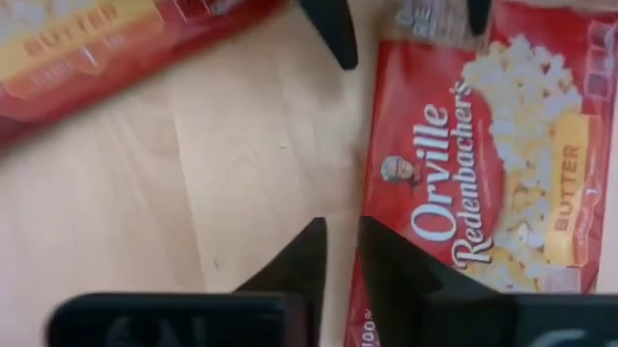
Does the direction the gripper faces take it within 5 centimetres of the popcorn bag at (488, 158)? Reply YES or NO.
NO

Tell me how far into the scene the popcorn bag at (488, 158) sits, measured from the camera. A rough figure will do. Say it as you would aloud.
thirteen centimetres

